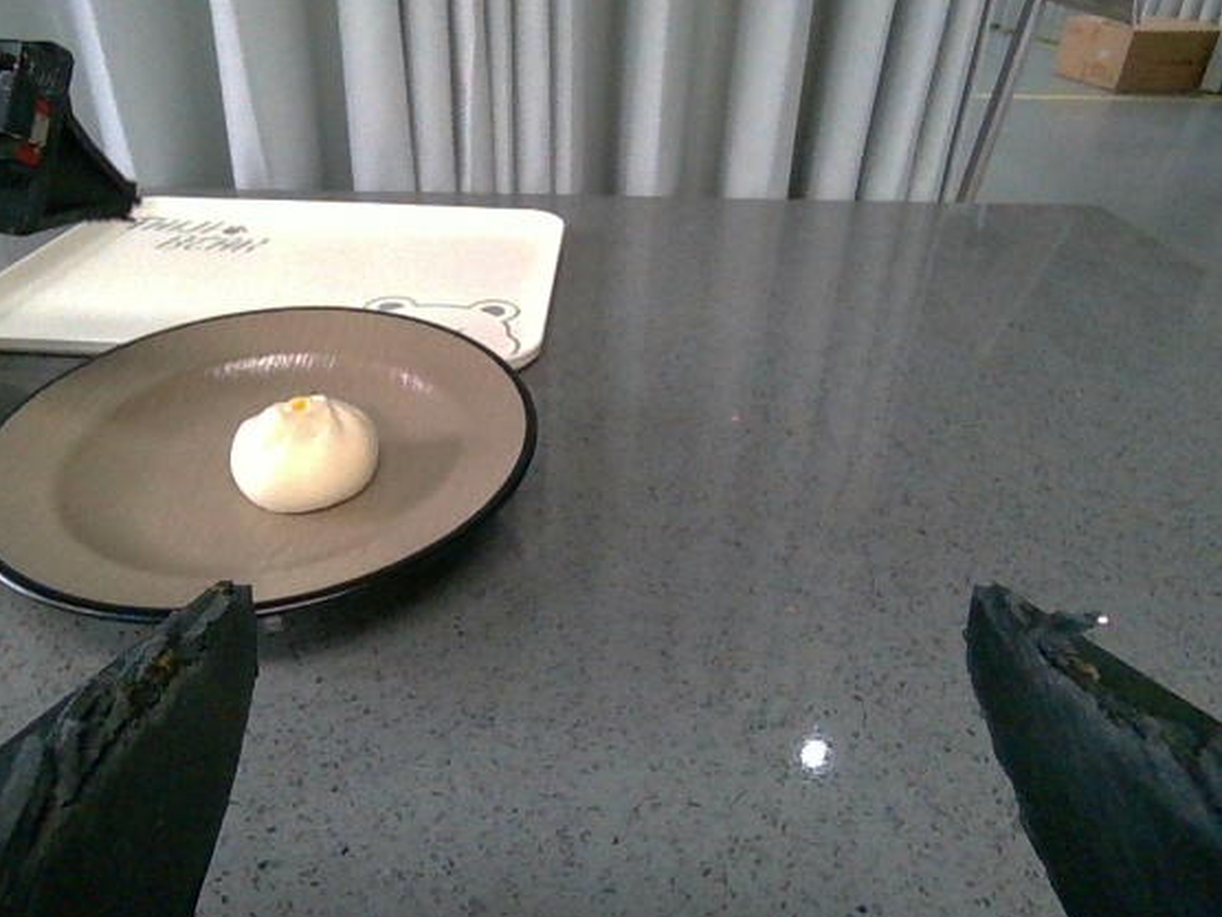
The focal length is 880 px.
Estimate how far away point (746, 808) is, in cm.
25.8
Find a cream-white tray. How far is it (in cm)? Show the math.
Position in the image: (469, 271)
Edges: (2, 271), (551, 287)
Apparent size = √((551 − 2)² + (287 − 271)²) = 549 px
True size ≈ 37.2 cm
Depth = focal length × true size / apparent size = 880 × 37.2 / 549 = 59.6 cm
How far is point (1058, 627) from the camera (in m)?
0.089
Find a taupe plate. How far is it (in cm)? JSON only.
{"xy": [104, 506], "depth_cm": 34.4}
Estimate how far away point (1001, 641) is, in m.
0.094
